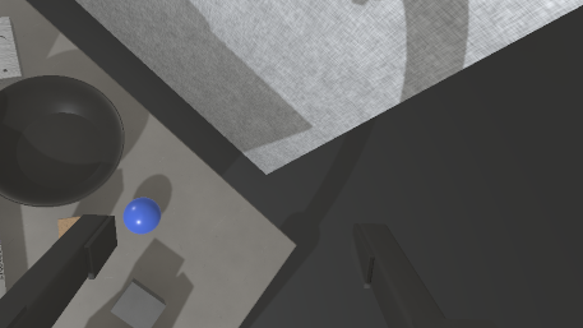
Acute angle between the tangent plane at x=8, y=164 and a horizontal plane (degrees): 45°
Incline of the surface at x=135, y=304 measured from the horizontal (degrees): 0°
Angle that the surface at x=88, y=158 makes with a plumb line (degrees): 90°
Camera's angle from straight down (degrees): 26°
